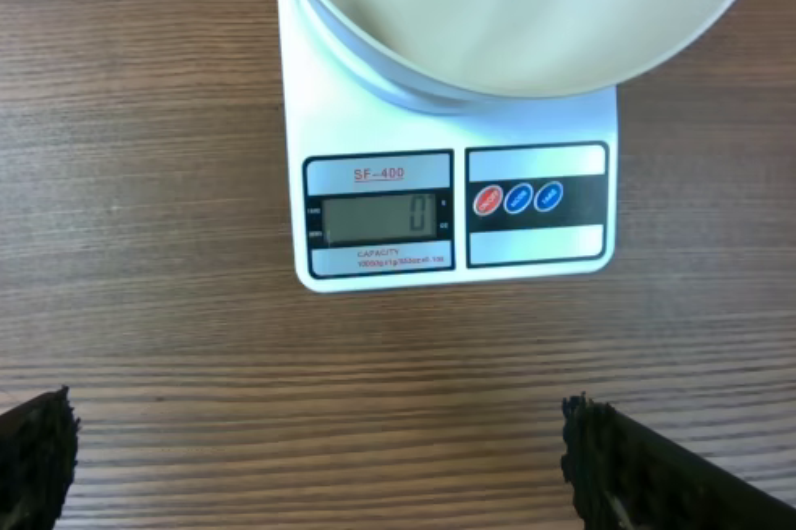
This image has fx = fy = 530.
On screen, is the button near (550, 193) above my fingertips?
Yes.
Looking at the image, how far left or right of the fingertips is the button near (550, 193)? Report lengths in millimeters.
Right by 102 millimeters.
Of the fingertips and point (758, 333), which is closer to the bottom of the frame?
The fingertips.
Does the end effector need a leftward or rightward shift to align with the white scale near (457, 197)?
Right.
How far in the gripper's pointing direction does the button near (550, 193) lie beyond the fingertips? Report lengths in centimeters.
15.6 centimeters.
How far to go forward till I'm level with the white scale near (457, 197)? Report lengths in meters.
0.152 meters.
